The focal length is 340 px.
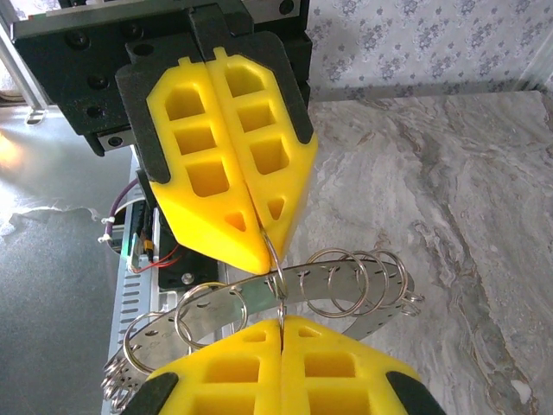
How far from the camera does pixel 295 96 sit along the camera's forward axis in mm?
106

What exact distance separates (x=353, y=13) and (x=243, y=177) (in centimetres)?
61.3

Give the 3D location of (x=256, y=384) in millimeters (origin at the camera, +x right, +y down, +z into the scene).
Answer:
(-4, 32, 61)

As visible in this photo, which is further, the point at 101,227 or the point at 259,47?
the point at 101,227

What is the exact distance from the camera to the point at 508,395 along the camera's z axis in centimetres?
34.6

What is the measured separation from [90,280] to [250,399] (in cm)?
40.7

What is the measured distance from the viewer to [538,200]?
52.2cm

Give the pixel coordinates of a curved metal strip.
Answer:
[246,284]

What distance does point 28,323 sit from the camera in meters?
0.36

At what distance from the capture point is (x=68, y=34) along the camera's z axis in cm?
10.2

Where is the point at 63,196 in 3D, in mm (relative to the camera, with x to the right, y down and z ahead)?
(-302, -16, 472)

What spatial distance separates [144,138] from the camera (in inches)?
3.75

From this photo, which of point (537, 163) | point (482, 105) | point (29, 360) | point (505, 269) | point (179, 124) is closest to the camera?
point (179, 124)

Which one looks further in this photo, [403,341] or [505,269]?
[505,269]

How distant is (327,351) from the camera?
2.84 inches

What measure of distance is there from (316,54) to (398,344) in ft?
1.71

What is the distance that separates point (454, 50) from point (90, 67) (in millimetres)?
767

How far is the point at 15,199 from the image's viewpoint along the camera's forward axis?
464mm
